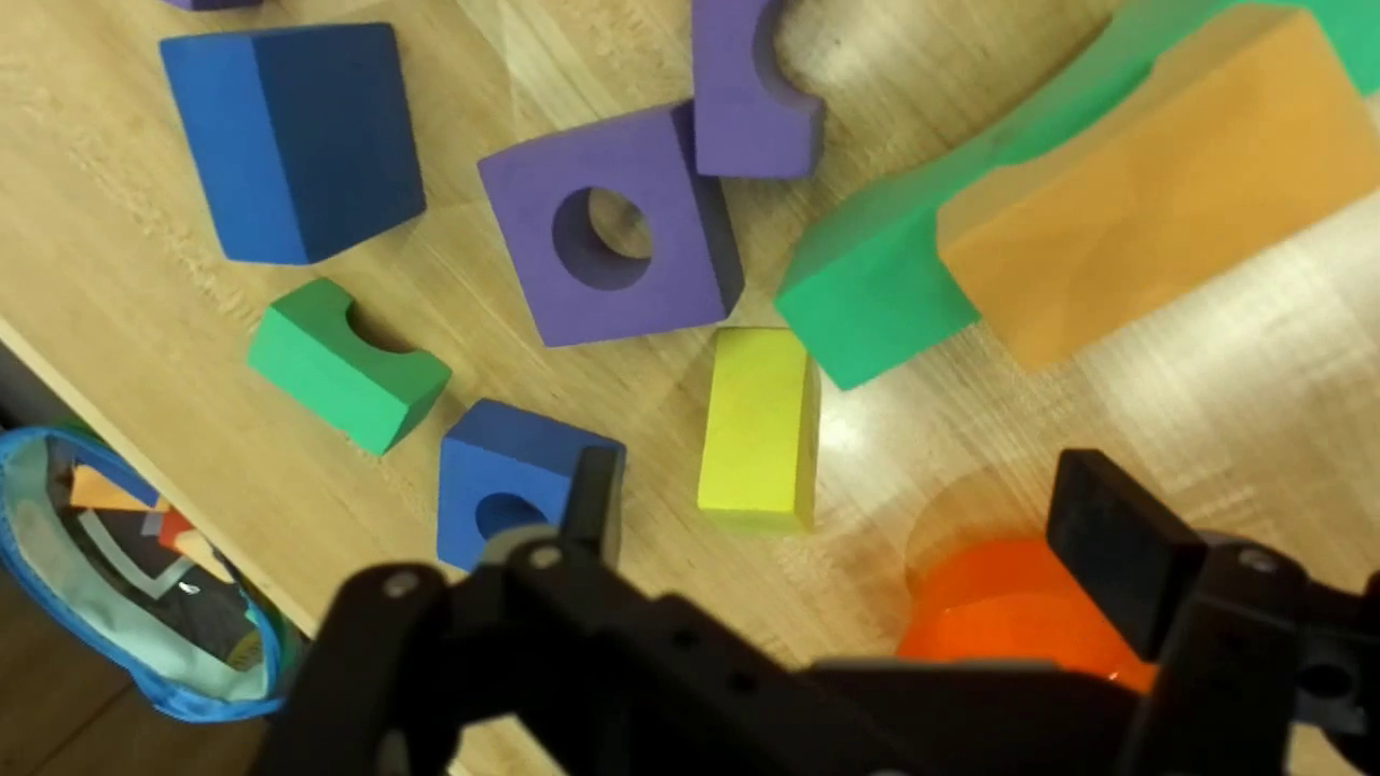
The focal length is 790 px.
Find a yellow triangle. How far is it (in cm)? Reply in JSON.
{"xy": [758, 420], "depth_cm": 30.8}
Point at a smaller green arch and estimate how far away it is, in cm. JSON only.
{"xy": [352, 365], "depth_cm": 34.6}
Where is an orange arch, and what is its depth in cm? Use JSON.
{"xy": [1164, 193], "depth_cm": 15.7}
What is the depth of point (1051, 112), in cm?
19.4
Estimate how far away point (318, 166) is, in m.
0.275
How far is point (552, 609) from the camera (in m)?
0.102
